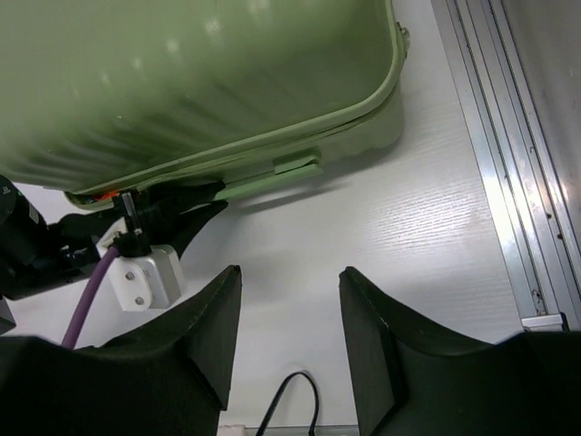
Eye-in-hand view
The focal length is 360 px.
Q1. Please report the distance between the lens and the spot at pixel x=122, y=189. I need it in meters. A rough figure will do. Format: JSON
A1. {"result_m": 0.35}

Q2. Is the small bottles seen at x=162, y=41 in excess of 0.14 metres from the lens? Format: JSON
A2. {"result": null}

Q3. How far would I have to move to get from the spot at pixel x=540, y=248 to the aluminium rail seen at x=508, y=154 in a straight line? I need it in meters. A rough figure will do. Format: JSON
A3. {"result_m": 0.10}

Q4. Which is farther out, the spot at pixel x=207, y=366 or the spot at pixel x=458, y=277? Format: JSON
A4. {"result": "spot at pixel x=458, y=277"}

